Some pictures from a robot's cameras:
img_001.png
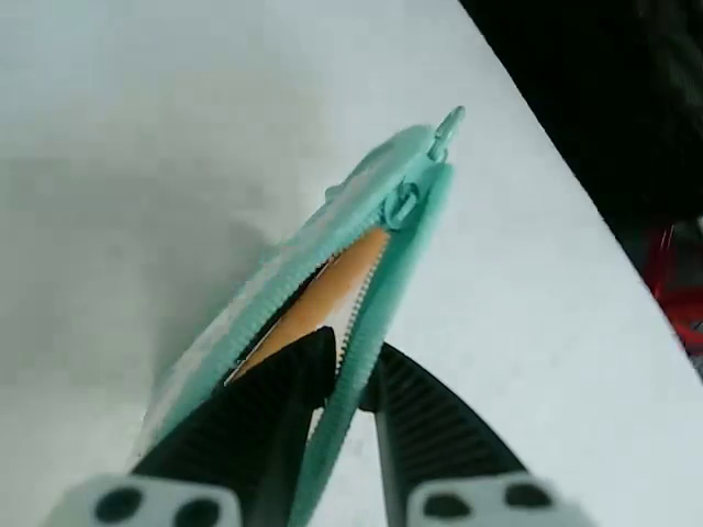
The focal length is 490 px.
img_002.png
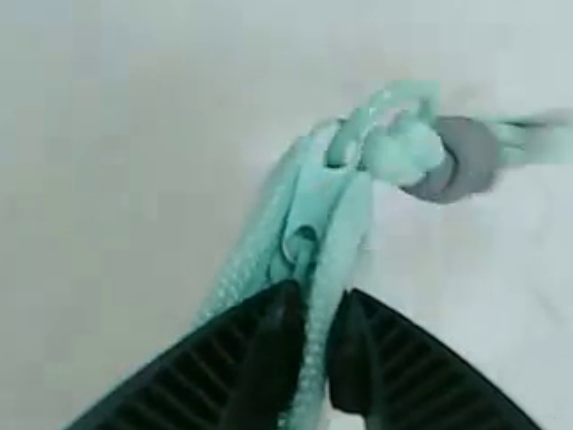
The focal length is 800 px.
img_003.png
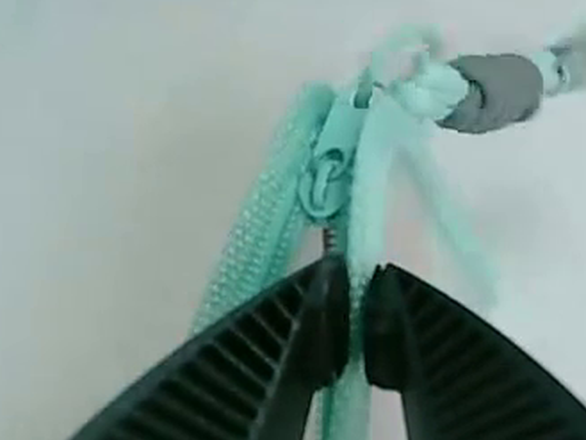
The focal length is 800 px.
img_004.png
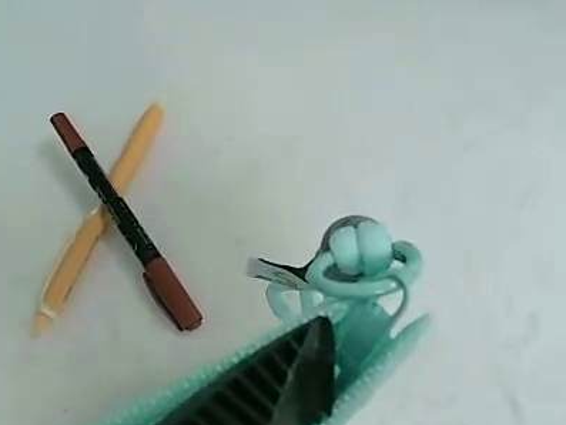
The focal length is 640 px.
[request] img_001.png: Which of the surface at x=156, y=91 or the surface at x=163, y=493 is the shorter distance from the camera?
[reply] The surface at x=163, y=493 is closer to the camera.
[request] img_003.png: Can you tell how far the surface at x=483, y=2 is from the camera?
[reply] That's 35.2 cm.
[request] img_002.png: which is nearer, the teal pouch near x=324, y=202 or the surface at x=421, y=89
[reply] That's the teal pouch near x=324, y=202.
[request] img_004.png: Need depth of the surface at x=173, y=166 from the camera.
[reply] Estimated at 34.9 cm.
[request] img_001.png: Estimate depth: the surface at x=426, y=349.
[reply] I'd say 33.1 cm.
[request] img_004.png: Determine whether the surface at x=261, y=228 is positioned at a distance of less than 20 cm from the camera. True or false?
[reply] False
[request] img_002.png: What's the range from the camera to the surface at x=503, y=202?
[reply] Close to 29.6 cm.
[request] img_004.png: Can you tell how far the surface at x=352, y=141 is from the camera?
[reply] That's 34.1 cm.
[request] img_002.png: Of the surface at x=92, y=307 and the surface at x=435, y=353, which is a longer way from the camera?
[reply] That would be the surface at x=92, y=307.
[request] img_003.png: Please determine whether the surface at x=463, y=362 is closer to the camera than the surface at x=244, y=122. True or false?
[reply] True
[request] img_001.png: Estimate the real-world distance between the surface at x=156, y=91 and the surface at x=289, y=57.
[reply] They're about 8.5 cm apart.
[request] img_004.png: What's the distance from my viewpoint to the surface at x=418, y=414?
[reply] About 29.4 cm.
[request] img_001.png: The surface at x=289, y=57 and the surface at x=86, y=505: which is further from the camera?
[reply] The surface at x=289, y=57 lies farther out.
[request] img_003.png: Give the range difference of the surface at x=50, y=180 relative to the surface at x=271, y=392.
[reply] Estimated 29.8 cm.
